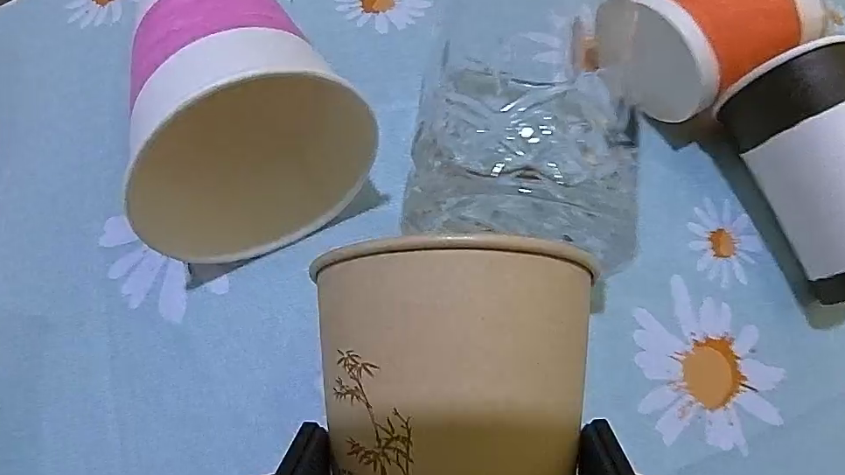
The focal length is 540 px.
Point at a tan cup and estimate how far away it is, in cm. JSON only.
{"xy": [456, 457], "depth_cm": 9.7}
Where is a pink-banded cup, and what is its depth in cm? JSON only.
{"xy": [237, 107], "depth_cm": 11.6}
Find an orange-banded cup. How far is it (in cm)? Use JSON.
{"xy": [718, 19], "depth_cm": 16.2}
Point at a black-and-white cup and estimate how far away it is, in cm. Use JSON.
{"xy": [832, 169], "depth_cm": 15.6}
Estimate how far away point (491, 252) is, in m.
0.097
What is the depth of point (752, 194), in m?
0.208
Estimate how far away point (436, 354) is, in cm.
9.7
